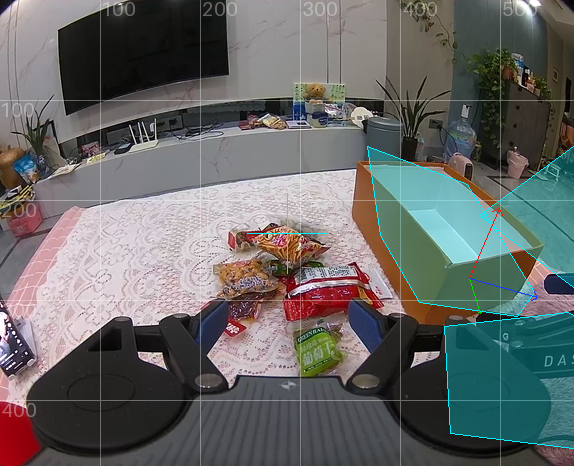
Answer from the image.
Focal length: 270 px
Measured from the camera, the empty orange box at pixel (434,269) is 0.261 m away.
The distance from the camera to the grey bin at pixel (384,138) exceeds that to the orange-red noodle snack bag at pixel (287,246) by 1.158 m.
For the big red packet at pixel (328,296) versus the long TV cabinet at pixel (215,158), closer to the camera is the big red packet.
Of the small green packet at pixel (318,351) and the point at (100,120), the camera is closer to the small green packet at pixel (318,351).
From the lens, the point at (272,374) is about 0.264 m away.
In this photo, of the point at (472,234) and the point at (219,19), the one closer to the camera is the point at (472,234).
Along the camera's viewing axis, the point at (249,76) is 1.536 m out.
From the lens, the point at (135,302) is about 0.345 m away.
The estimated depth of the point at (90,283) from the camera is 0.371 m.
